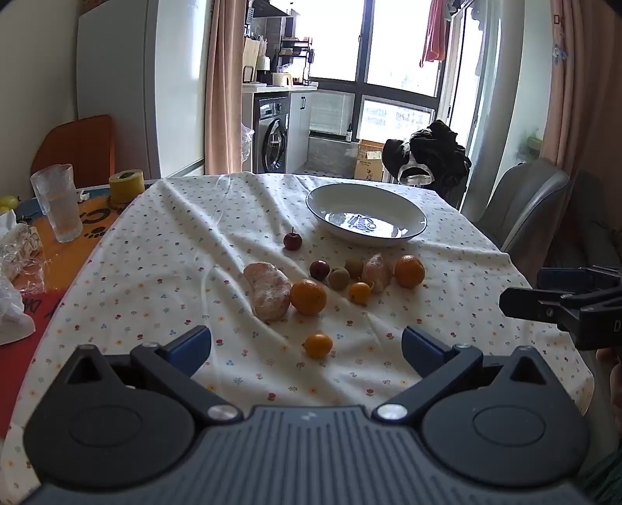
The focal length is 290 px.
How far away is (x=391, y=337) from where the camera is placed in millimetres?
285

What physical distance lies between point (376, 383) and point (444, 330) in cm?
11.9

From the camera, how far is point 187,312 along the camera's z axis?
29.6cm

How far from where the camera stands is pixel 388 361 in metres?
0.27

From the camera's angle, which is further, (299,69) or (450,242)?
(299,69)

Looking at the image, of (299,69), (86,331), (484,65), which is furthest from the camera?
(299,69)

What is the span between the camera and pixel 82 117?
2.924ft

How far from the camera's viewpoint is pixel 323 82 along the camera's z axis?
2562 mm

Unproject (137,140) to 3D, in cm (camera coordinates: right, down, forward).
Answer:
(-66.0, -46.2, 91.2)

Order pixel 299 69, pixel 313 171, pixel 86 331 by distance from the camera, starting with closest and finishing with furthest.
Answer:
pixel 86 331 → pixel 299 69 → pixel 313 171

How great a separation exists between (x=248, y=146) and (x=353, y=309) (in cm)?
152.4

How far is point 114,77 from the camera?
0.78 meters

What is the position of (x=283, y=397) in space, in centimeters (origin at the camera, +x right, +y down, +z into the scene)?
(-2.0, 11.8, 22.6)

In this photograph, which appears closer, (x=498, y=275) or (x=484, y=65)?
(x=498, y=275)

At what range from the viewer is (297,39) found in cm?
229.2

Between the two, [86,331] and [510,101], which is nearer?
[86,331]

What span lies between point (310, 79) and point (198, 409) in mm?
3144

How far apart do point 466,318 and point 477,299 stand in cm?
5.2

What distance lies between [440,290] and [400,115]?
9.169 ft

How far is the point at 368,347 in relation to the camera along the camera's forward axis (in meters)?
0.28

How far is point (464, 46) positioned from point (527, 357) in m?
2.52

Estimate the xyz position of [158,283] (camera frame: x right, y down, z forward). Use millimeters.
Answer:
(-183, 30, 323)

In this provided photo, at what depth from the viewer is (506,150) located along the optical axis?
110.3cm
